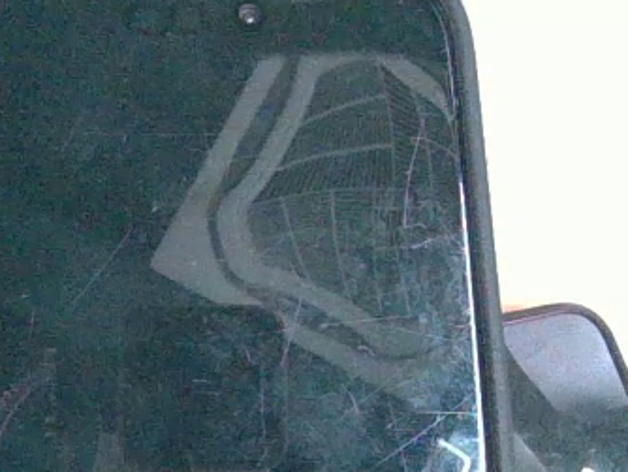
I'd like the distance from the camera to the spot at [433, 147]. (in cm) The spot at [433, 147] sits about 10.1cm away.
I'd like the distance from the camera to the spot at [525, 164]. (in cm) The spot at [525, 164] sits about 28.1cm away.
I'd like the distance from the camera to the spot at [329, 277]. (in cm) The spot at [329, 277] sits about 9.4cm away.
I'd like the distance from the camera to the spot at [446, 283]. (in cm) The spot at [446, 283] sits about 9.7cm away.
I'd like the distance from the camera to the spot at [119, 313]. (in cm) The spot at [119, 313] sits about 8.8cm away.
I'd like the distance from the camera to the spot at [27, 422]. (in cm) The spot at [27, 422] sits about 8.3cm away.
